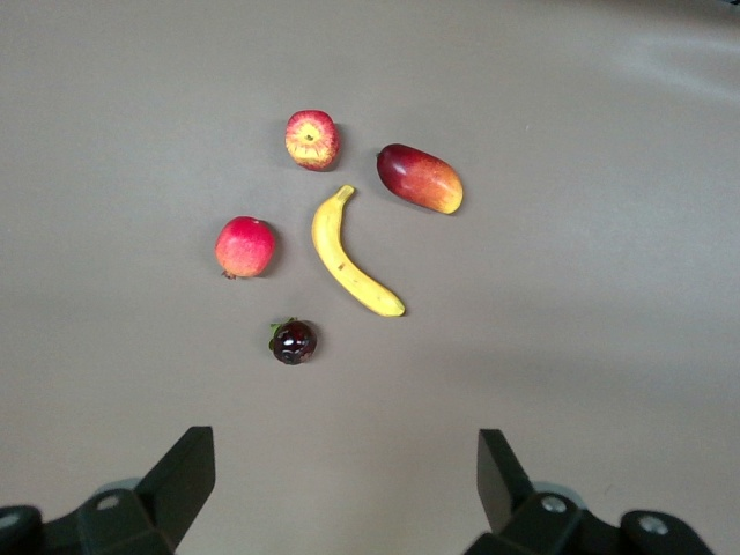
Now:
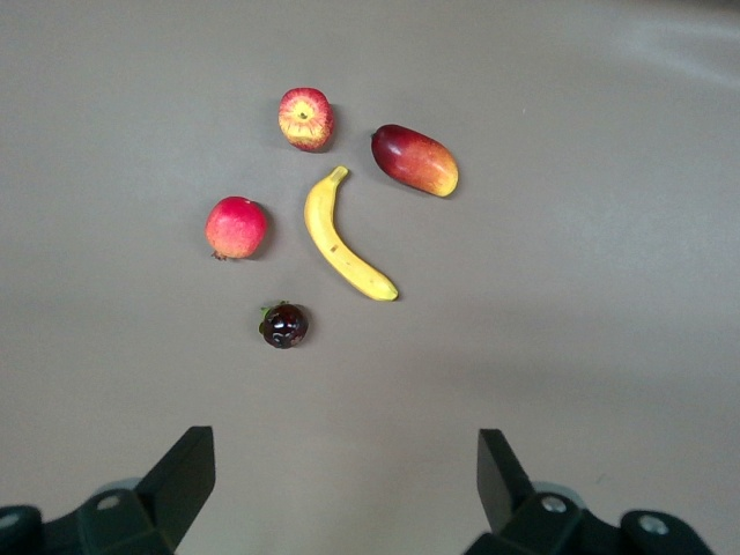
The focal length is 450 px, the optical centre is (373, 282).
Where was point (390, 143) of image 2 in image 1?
[395, 163]
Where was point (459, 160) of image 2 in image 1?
[464, 177]
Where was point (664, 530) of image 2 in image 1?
on the gripper
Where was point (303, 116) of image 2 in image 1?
[309, 138]
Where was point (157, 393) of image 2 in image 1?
[170, 409]
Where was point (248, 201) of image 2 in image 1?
[256, 221]
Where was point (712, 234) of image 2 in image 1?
[716, 246]
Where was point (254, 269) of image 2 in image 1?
[264, 287]
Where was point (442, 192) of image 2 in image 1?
[447, 209]
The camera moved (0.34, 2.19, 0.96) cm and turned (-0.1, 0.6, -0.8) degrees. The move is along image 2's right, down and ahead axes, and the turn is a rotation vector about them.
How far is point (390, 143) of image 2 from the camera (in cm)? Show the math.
Match in image 1: (395, 163)
Lens distortion: small
With the camera's turn undone = (395, 163) rotated by (0.1, -0.6, 0.8) degrees = (392, 163)
Shift in y = 163 − 143 = 20 px
Pixels from centre = 163 − 282 = -119 px
Depth = (focal length × move down − pixels from centre × move ahead) / shift = (450 × 2.19 − (-119) × 0.96) / 20 = (985.5 − (-114.24)) / 20 = 1099.74 / 20 = 55.0 cm
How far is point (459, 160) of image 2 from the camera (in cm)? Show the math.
Match in image 1: (464, 177)
Lens distortion: small
With the camera's turn undone = (464, 177) rotated by (0.1, -0.6, 0.8) degrees = (461, 178)
Shift in y = 178 − 160 = 18 px
Pixels from centre = 178 − 282 = -104 px
Depth = (focal length × move down − pixels from centre × move ahead) / shift = (450 × 2.19 − (-104) × 0.96) / 18 = (985.5 − (-99.84)) / 18 = 1085.34 / 18 = 60.3 cm
